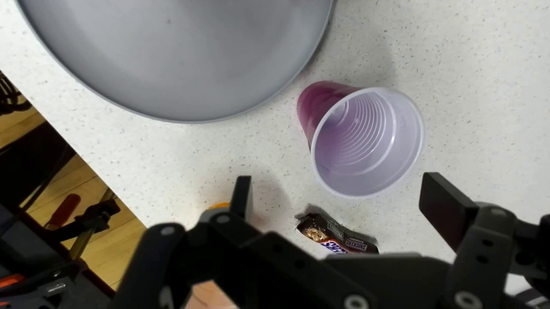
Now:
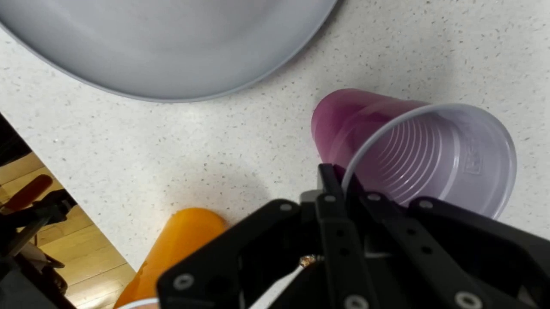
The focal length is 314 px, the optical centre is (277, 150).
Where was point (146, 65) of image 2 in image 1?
[183, 96]
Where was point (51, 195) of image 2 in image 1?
[90, 209]
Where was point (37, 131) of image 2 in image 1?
[98, 156]
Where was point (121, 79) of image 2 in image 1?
[166, 109]
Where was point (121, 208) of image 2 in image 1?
[165, 210]
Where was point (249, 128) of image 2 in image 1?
[262, 136]
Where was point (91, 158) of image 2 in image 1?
[140, 172]
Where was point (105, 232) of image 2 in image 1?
hidden
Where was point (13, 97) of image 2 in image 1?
[79, 131]
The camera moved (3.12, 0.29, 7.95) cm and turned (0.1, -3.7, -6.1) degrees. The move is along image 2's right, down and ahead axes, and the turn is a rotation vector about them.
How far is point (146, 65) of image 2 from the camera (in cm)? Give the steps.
Match in image 1: (183, 96)
Lens distortion: small
With the camera's turn undone = (183, 96) rotated by (-0.1, 3.7, 6.1) degrees = (211, 89)
Parallax in x = 211 - 146 = 65 px
Pixels from centre = 211 - 277 = -66 px
Depth = (focal length · move right - pixels from centre · move ahead) / parallax = (314 · 3.12 - (-66) · 7.95) / 65 = (979.68 - (-524.7)) / 65 = 1504.38 / 65 = 23.1 cm
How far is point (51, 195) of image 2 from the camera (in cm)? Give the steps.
Match in image 1: (90, 209)
Lens distortion: small
With the camera's turn undone = (90, 209) rotated by (-0.1, 3.7, 6.1) degrees = (111, 189)
Parallax in x = 111 - 51 = 60 px
Pixels from centre = 111 - 277 = -166 px
Depth = (focal length · move right - pixels from centre · move ahead) / parallax = (314 · 3.12 - (-166) · 7.95) / 60 = (979.68 - (-1319.7)) / 60 = 2299.38 / 60 = 38.3 cm
